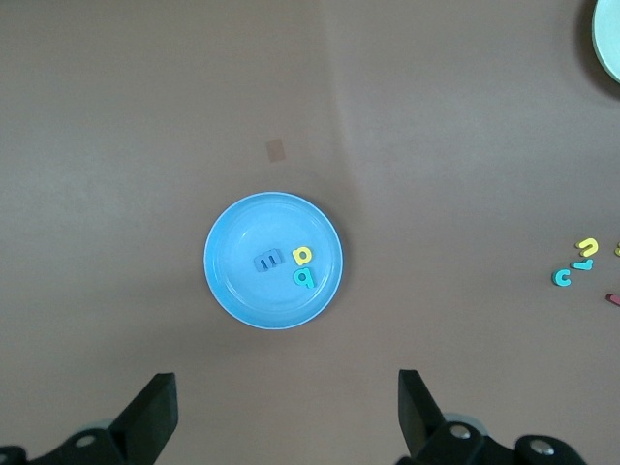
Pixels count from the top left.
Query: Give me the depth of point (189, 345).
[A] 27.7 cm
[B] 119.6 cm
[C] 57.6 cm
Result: C
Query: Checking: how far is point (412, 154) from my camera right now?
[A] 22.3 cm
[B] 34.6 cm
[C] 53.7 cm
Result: C
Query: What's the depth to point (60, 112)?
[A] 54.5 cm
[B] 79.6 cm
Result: A
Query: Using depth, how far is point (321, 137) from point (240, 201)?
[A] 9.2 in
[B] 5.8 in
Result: B
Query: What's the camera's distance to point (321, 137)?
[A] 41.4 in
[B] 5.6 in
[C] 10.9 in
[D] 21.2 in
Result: D
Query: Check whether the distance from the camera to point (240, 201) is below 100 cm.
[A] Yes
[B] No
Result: A
